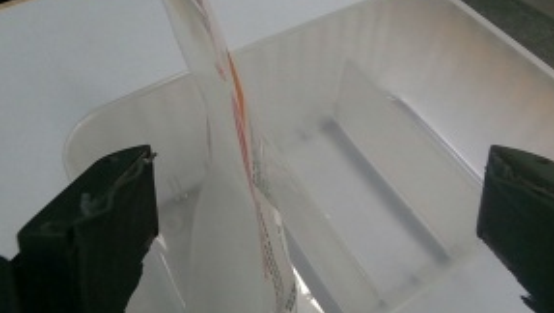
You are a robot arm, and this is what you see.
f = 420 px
[INFO] lens-to-surface at (553,157) distance: 23.0 cm
[INFO] the translucent plastic bin at (491,78) distance to camera: 24.5 cm
[INFO] camera-to-surface at (514,286) distance: 24.4 cm
